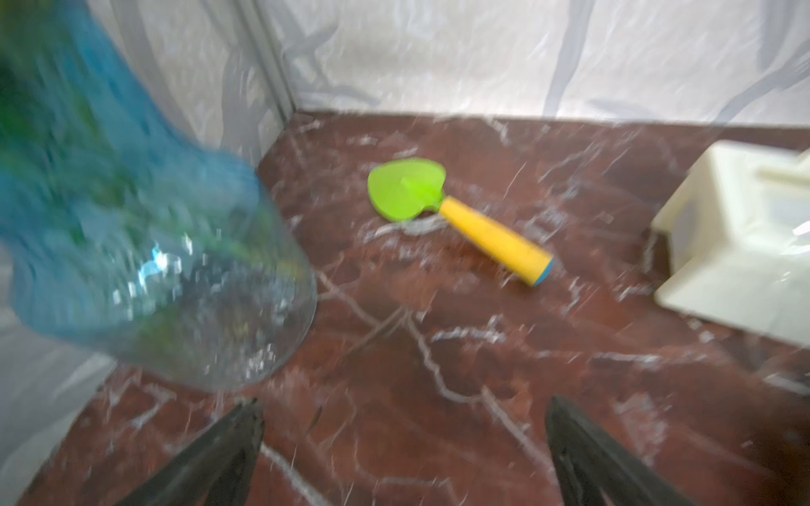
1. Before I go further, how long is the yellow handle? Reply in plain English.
Measured end to end, the yellow handle is approximately 10.2 centimetres.
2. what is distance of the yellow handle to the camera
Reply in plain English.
The camera is separated from the yellow handle by 22.3 centimetres.
